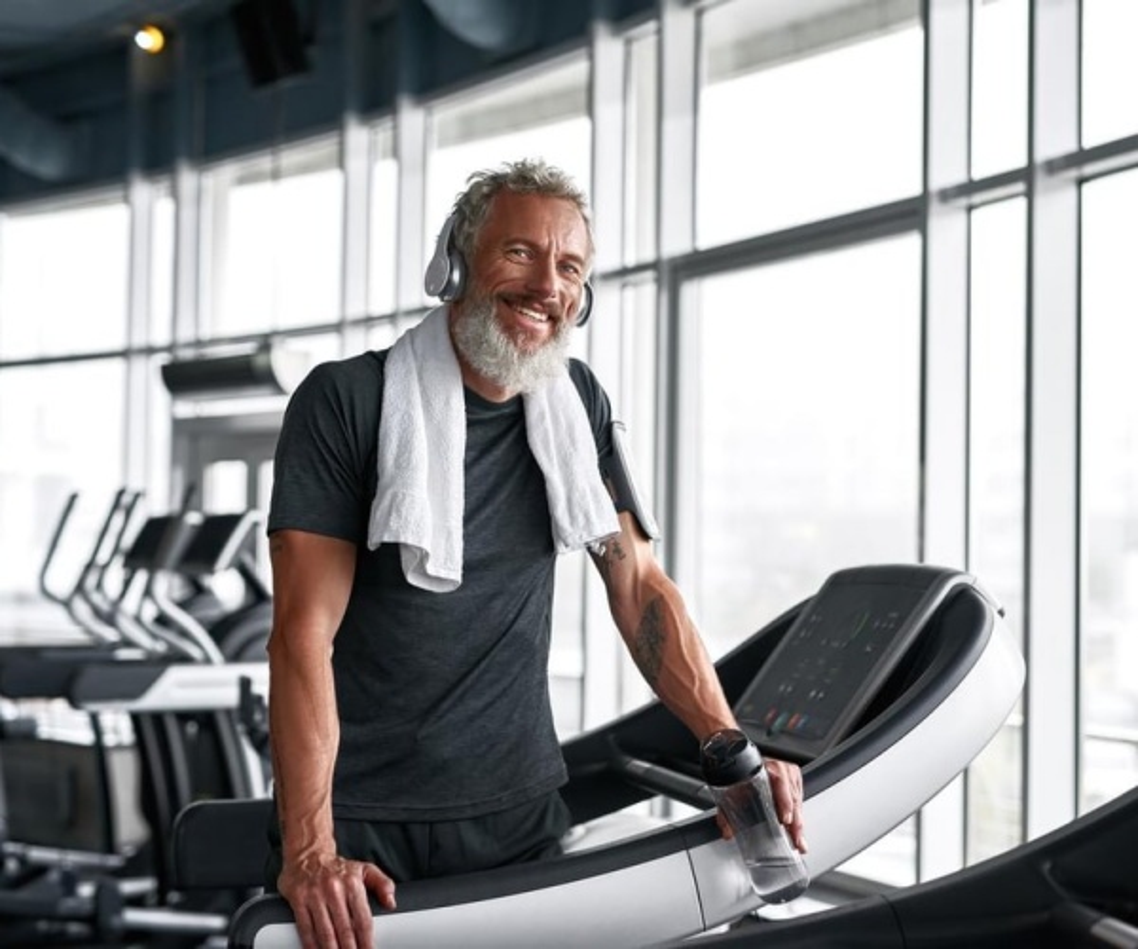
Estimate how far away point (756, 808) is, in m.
1.859
